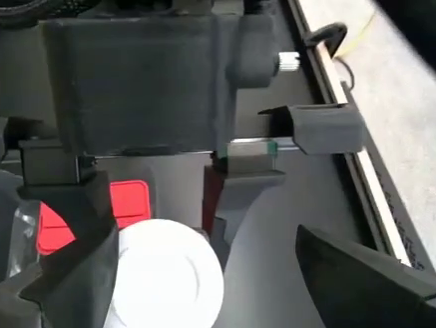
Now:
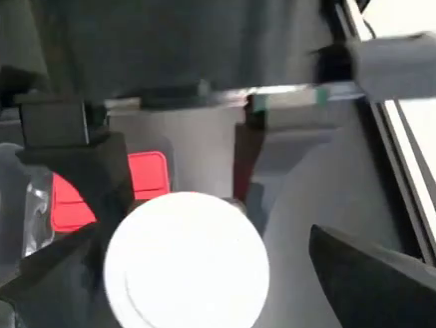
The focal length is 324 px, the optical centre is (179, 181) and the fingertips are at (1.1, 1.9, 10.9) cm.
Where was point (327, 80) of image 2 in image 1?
[274, 136]
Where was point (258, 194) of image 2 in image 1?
[222, 226]
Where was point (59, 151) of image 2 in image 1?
[53, 188]
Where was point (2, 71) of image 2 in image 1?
[9, 121]
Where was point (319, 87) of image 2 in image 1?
[269, 140]
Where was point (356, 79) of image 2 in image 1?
[293, 137]
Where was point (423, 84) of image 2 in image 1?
[345, 142]
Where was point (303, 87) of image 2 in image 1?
[257, 140]
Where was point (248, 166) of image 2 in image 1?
[213, 203]
